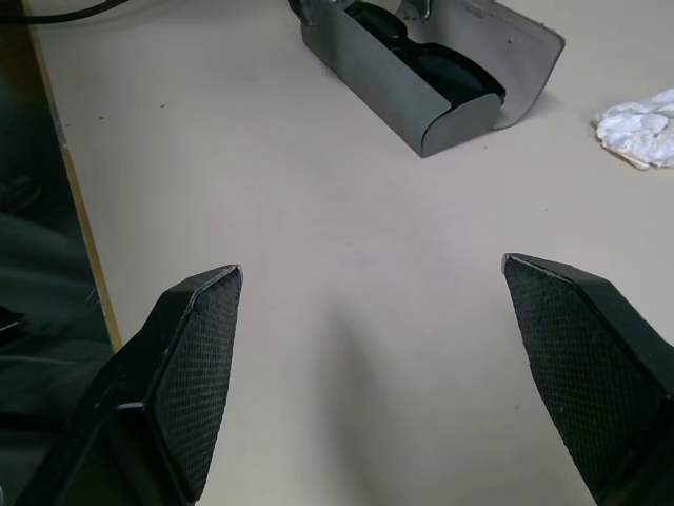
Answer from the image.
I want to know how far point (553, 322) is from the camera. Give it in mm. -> Looks like 79 millimetres.
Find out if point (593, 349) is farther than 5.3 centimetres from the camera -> Yes.
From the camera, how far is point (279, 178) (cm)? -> The depth is 21.8 centimetres.
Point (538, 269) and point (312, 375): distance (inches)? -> I'd say 3.7 inches.
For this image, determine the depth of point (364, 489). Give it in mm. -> 130 millimetres.
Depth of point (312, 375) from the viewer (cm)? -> Around 15.3 centimetres.
